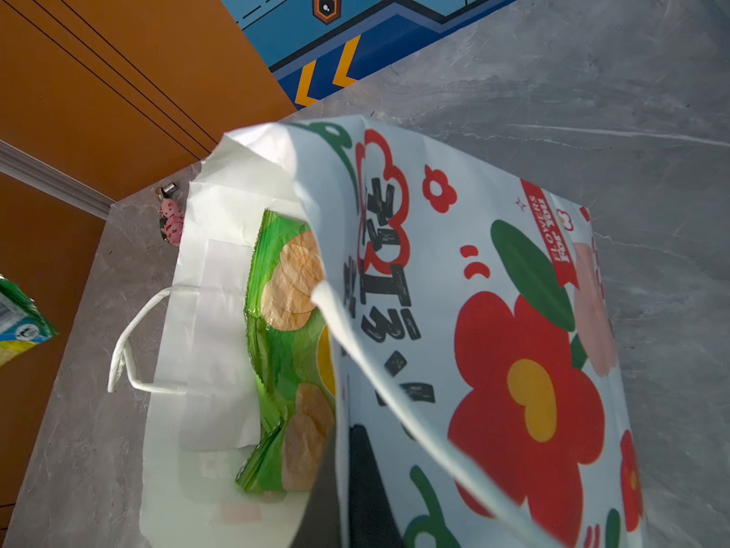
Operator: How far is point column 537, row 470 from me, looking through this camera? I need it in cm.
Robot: 14.2 cm
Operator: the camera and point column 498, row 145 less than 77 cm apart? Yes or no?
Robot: yes
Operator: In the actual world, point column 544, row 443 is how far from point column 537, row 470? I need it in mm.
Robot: 12 mm
